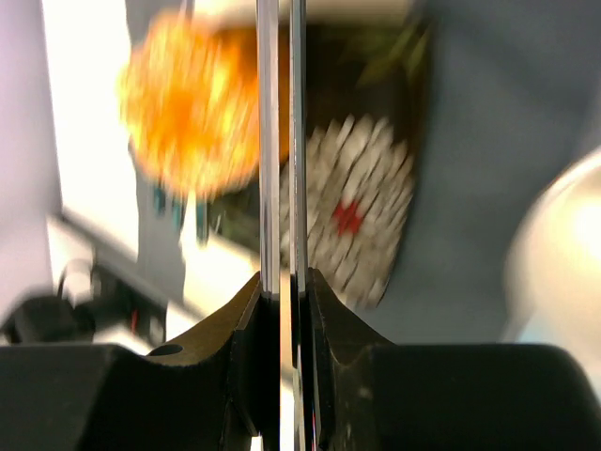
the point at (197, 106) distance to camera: 23.5 centimeters
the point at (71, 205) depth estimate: 62.0 centimeters
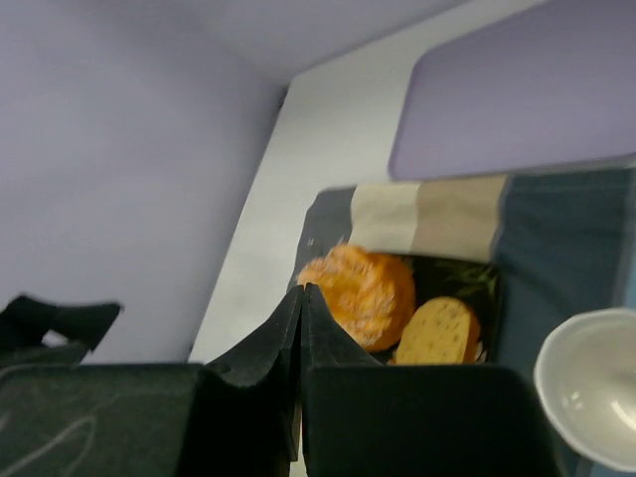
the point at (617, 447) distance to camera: 23.1 centimeters
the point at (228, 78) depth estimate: 87.6 centimeters
